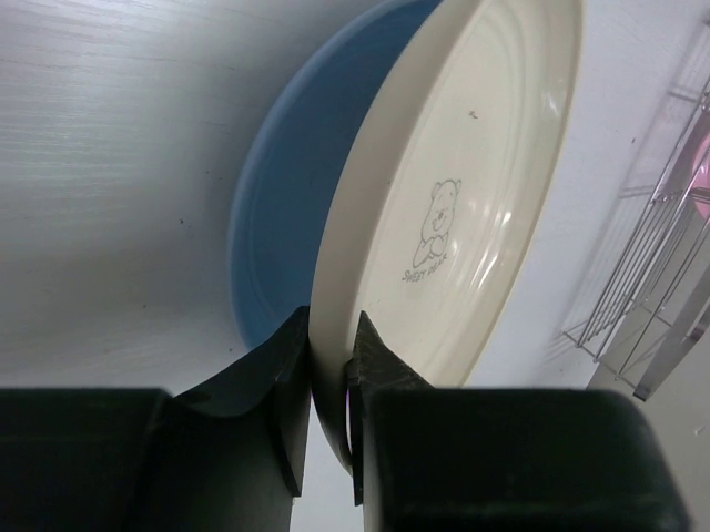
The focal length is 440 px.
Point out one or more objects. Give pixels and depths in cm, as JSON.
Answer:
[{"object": "light blue plate", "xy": [288, 211], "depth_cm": 18.8}, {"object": "cream-white plate", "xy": [466, 200], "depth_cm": 20.8}]

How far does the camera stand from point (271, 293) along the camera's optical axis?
202 millimetres

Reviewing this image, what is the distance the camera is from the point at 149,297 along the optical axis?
0.545 feet

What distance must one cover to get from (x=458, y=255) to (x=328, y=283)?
5.38 inches

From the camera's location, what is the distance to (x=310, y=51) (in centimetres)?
16.1

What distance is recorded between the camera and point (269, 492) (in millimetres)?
70

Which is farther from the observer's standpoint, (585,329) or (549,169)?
(585,329)

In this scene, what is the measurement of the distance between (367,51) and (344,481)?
316 millimetres

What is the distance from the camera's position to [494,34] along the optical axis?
0.515ft

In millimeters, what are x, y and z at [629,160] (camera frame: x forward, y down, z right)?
(438, -112, 287)

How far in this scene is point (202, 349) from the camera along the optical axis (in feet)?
0.639

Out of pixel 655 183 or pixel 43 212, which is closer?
pixel 43 212

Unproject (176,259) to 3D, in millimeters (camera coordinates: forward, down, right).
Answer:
(167, -4, -65)

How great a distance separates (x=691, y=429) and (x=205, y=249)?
3.311 ft

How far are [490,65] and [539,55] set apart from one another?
0.035 m

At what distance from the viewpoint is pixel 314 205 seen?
7.68 inches

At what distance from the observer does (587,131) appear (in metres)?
0.344

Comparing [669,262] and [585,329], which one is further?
[669,262]
